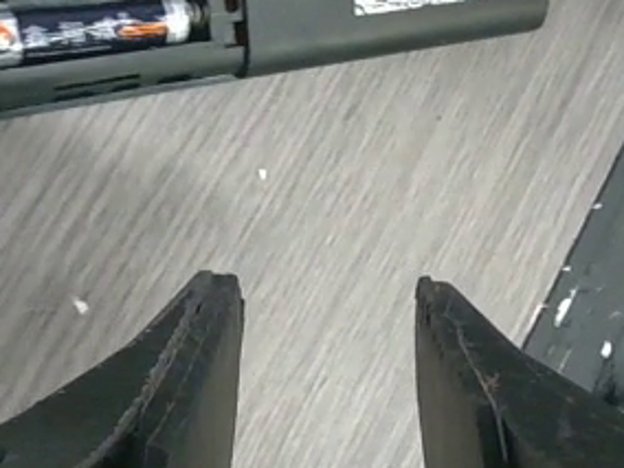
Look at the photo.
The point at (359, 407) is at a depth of 8.9 in.
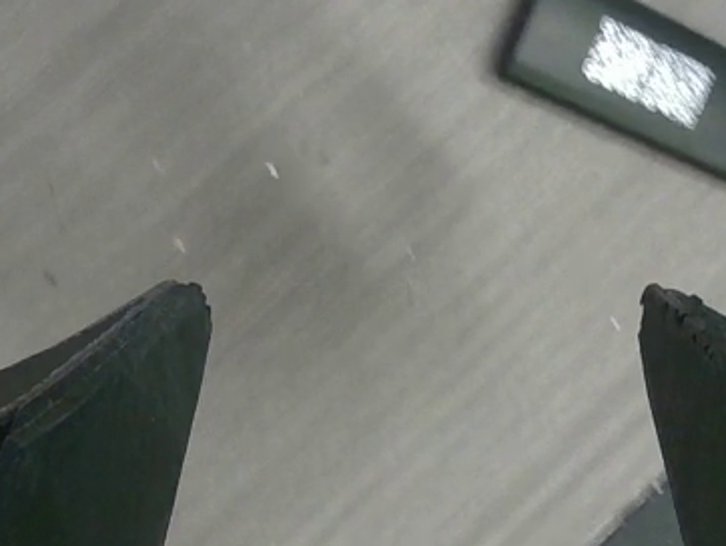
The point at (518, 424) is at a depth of 10.4 in.
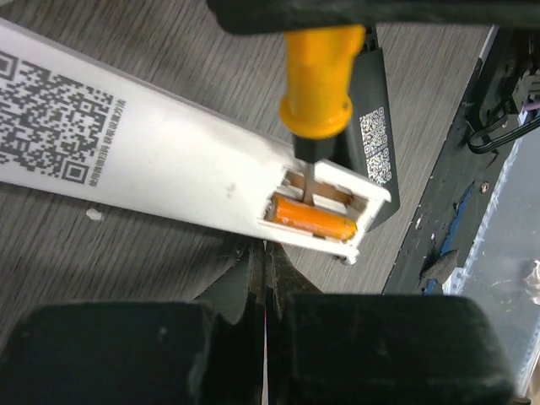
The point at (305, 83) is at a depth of 2.8 in.
